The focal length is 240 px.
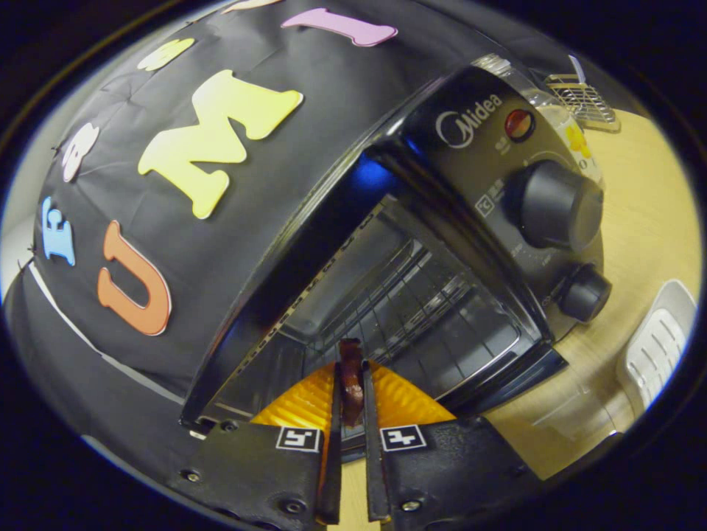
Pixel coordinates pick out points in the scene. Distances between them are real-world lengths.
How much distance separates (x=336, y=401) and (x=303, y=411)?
18 mm

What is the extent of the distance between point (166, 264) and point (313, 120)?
0.50 metres

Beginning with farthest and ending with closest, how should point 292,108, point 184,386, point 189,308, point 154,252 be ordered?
point 184,386
point 189,308
point 154,252
point 292,108

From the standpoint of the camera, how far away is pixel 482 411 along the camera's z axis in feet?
0.42

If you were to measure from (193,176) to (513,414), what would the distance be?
646mm

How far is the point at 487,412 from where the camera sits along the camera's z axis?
0.13 metres

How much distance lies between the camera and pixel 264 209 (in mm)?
434

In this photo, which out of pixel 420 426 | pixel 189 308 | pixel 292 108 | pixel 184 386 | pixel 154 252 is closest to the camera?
pixel 420 426

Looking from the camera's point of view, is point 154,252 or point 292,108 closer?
point 292,108

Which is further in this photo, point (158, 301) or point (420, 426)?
point (158, 301)

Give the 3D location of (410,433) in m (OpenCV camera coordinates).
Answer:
(0.022, 0.070, 0.064)

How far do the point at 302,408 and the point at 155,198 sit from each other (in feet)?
1.93

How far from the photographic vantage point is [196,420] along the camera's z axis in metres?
0.12

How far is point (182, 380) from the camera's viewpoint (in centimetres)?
58.0

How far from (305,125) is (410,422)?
1.651 feet

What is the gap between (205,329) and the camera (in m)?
0.52

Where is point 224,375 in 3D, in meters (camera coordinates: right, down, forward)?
(-0.066, 0.064, 0.095)

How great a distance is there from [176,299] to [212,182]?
34.7 centimetres

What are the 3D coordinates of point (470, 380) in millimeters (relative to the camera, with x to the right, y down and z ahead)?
(92, 100, 147)

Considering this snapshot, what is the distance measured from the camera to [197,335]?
0.52 m

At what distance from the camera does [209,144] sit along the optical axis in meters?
0.36

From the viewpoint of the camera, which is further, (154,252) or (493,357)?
(154,252)

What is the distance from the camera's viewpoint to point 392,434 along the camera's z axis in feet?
0.21
